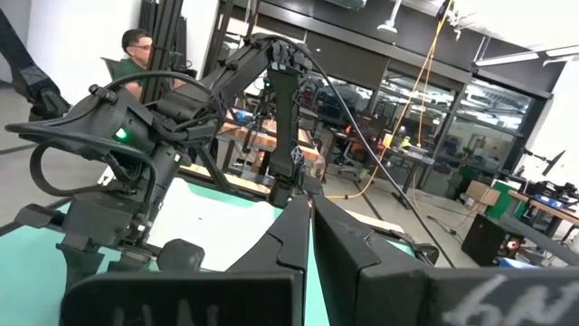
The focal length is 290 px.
**Question:** How far off is pixel (72, 222) from the table at (204, 200)? Reply in plain English.
**Answer:** 0.27 metres

**Question:** How far off is pixel (27, 89) from pixel (401, 215)? Reply in plain English.
**Answer:** 3.62 metres

**Question:** How far off is pixel (448, 28) from pixel (82, 67)? Reply in plain English.
**Answer:** 4.77 metres

**Question:** How far off is pixel (424, 134) from pixel (549, 105)? Reply in plain English.
**Answer:** 1.75 metres

**Question:** How much distance separates the camera from the table at (204, 200)? Reply in plain English.
**Answer:** 0.53 metres.

